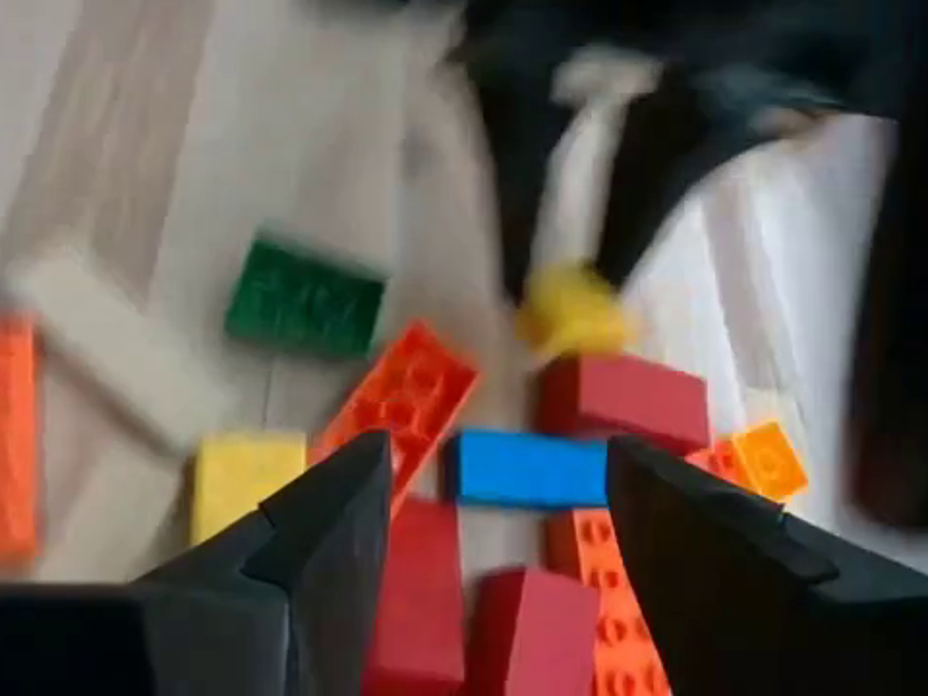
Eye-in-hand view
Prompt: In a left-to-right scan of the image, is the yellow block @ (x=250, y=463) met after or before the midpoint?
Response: Before.

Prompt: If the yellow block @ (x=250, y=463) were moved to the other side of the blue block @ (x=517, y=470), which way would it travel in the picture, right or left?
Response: Right.

